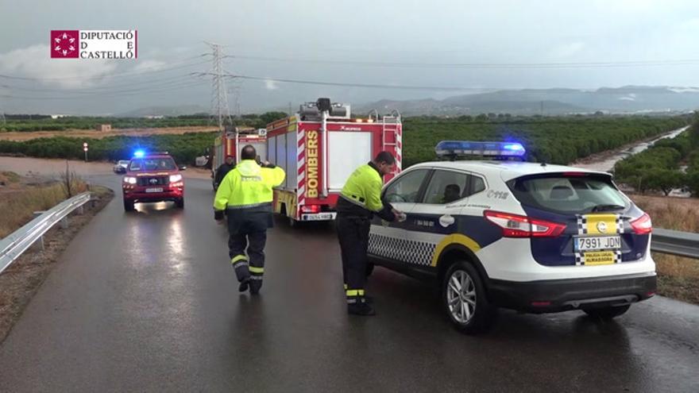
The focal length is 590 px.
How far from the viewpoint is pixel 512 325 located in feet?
19.1

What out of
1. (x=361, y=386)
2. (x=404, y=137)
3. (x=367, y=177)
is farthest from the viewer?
(x=404, y=137)

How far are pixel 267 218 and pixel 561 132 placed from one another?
208 ft

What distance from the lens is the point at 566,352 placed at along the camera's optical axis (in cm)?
503

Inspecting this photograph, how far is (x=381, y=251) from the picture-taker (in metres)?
6.99

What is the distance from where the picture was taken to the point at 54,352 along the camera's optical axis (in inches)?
199

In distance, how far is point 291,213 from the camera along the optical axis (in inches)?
525

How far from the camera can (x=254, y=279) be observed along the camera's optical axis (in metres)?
7.16

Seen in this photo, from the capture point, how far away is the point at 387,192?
720 cm

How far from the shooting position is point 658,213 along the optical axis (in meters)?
14.0

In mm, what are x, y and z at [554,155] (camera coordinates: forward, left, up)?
(41594, -14410, 2910)

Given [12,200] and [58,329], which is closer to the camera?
[58,329]

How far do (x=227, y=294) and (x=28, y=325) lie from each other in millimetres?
2140

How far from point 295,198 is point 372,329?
293 inches

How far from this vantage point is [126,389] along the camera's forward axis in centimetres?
428

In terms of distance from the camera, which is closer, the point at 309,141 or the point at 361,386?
the point at 361,386

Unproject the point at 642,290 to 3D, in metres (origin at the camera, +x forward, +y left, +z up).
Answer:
(5.20, -2.58, -0.83)

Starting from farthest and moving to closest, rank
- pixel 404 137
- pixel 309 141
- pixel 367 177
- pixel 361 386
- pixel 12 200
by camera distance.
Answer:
pixel 404 137 → pixel 12 200 → pixel 309 141 → pixel 367 177 → pixel 361 386

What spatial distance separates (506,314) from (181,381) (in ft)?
11.3

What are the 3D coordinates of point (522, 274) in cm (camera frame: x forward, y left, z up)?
(491, -144, -65)

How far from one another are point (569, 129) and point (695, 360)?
71197mm

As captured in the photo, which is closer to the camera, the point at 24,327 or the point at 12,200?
the point at 24,327

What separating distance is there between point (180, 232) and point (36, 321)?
6939 mm
